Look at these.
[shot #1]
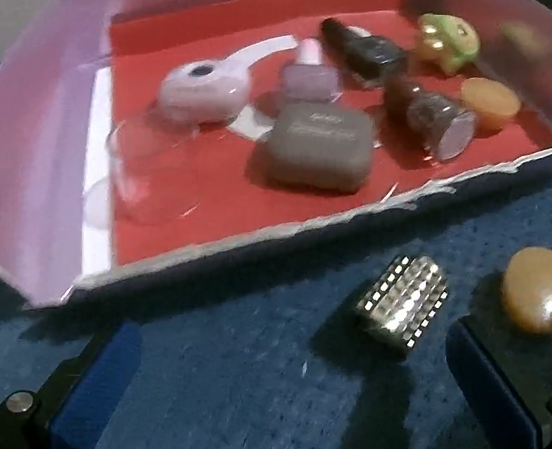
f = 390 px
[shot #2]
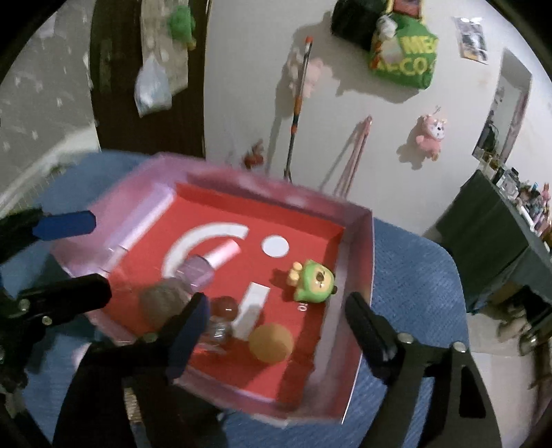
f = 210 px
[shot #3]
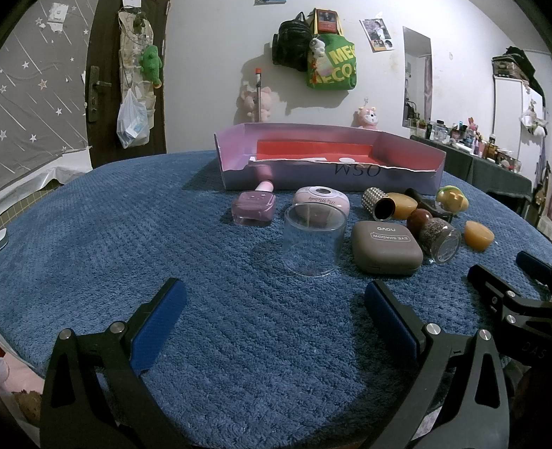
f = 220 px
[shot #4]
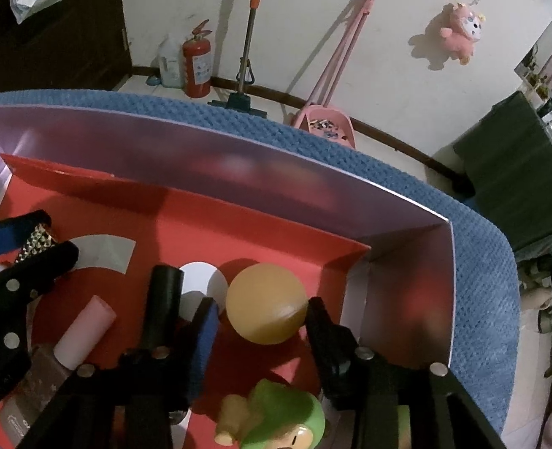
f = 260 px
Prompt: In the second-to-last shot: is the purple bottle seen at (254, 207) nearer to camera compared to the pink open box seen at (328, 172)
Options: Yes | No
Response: Yes

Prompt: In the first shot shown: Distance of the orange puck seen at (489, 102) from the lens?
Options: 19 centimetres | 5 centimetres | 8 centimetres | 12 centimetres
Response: 19 centimetres

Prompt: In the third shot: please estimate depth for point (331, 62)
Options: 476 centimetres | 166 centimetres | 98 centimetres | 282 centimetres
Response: 98 centimetres

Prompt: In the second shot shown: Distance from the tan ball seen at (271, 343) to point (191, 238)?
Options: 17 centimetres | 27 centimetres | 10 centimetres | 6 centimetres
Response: 17 centimetres

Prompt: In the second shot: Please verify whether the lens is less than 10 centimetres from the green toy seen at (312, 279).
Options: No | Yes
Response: No

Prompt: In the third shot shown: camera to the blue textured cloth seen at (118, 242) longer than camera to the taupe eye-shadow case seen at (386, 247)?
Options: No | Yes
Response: Yes

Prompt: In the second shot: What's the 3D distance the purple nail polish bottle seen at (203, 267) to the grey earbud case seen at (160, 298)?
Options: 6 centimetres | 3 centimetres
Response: 6 centimetres

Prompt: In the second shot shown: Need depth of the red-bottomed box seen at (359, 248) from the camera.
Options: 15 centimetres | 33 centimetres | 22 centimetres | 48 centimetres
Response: 22 centimetres

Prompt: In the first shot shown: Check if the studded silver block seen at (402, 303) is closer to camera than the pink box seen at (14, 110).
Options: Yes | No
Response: Yes

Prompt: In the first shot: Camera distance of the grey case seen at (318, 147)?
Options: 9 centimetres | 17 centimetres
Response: 17 centimetres

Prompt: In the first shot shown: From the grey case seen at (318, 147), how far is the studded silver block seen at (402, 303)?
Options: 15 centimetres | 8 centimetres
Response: 8 centimetres

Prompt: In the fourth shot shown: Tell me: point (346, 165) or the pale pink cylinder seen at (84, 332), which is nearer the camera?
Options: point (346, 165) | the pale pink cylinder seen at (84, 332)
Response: the pale pink cylinder seen at (84, 332)

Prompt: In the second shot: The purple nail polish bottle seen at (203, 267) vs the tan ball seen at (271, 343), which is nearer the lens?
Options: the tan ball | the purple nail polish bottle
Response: the tan ball

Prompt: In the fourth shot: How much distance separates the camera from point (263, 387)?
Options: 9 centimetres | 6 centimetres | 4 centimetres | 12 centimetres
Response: 9 centimetres

